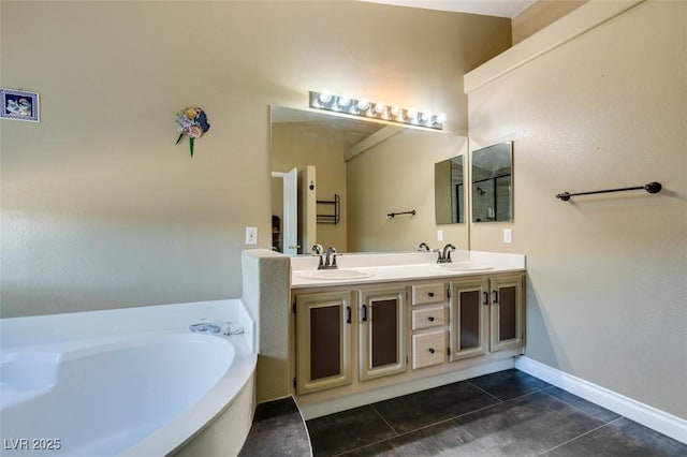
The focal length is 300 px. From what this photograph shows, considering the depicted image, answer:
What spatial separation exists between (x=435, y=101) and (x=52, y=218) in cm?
274

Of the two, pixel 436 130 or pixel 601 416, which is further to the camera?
pixel 436 130

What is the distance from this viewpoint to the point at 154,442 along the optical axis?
2.68 feet

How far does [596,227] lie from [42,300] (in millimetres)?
3109

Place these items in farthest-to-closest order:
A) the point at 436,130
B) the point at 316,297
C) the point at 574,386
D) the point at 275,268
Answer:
the point at 436,130, the point at 574,386, the point at 316,297, the point at 275,268

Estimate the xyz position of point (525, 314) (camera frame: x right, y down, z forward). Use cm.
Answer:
(139, 66, 233)

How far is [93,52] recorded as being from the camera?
1.60 m

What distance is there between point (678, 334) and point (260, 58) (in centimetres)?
282

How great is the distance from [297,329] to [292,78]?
64.4 inches

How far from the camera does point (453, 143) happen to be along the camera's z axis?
109 inches

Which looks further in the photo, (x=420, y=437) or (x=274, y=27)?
(x=274, y=27)

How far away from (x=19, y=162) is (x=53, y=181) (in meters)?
0.15

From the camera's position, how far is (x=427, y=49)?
260cm

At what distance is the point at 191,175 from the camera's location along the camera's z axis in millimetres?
1815

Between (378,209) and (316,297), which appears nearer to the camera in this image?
(316,297)

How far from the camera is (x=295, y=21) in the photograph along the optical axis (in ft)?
6.82

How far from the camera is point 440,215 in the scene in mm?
2729

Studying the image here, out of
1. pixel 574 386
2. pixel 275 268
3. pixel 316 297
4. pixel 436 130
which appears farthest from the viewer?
pixel 436 130

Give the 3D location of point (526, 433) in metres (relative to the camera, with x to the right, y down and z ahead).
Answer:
(0.97, 1.09, 1.61)

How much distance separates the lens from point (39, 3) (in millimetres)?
1502

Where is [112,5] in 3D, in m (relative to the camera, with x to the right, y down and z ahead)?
(-1.23, -1.19, 1.63)

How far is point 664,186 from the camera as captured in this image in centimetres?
159

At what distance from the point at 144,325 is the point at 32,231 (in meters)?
0.70
